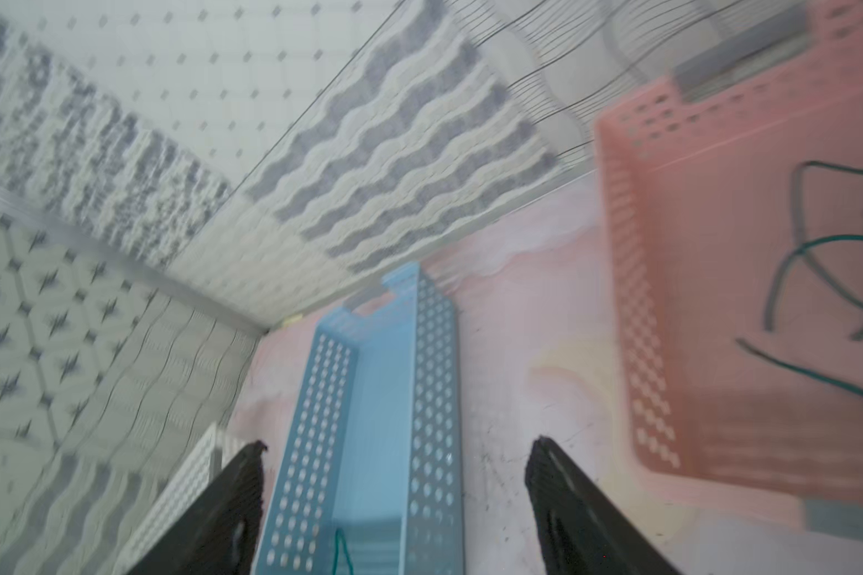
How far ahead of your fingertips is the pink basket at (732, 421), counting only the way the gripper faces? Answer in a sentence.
To be level with the pink basket at (732, 421), the gripper must still advance 10.4 cm.
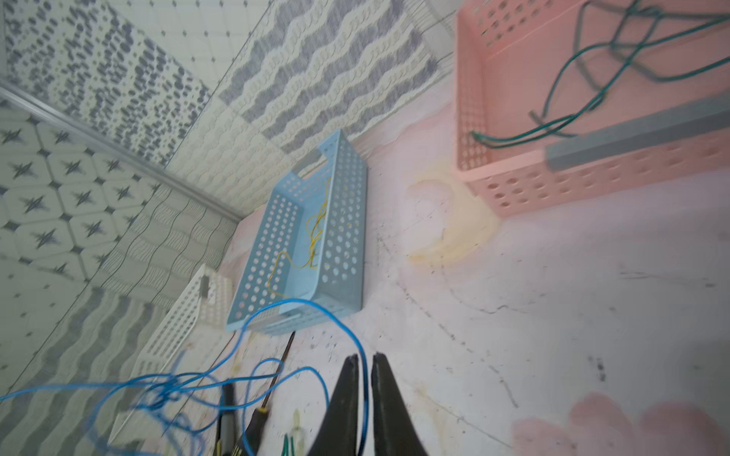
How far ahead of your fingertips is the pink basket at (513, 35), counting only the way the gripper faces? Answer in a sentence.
To be level with the pink basket, the gripper must still advance 36.2 cm.
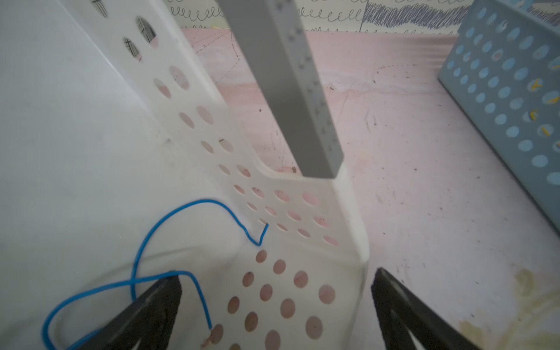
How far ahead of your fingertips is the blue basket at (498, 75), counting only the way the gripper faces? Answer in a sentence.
To be level with the blue basket, the gripper must still advance 12.6 cm.
